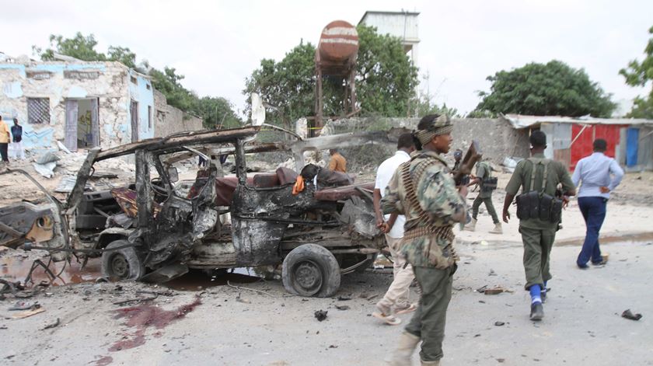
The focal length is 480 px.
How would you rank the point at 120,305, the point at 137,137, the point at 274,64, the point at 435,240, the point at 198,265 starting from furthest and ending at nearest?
the point at 274,64 > the point at 137,137 > the point at 198,265 > the point at 120,305 > the point at 435,240

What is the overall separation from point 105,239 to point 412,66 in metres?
24.2

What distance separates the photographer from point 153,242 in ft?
19.4

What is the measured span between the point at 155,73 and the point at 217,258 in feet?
84.2

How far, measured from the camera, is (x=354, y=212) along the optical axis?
5145 millimetres

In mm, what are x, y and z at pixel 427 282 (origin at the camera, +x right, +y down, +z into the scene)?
(581, 574, 2764)

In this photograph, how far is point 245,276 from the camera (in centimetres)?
671

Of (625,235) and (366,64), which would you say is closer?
(625,235)

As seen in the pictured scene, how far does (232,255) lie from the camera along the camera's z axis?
5.86 metres

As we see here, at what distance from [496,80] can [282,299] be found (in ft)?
93.2

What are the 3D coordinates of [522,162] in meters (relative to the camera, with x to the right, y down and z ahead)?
(1.87, -0.20, 4.58)

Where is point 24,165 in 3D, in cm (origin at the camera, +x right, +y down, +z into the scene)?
(-999, -57, 1584)

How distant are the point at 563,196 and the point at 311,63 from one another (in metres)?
22.1

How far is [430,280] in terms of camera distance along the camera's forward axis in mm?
2754

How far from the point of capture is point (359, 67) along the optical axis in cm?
2623

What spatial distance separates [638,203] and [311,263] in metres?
10.7

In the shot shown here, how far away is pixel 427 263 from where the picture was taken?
9.03ft

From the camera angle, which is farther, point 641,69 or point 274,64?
point 274,64

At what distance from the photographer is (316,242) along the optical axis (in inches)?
217

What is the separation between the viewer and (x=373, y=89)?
26.1 m

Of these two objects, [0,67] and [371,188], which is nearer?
[371,188]

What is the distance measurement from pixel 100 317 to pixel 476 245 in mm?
5761

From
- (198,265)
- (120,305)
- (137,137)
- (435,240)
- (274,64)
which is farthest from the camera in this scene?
(274,64)
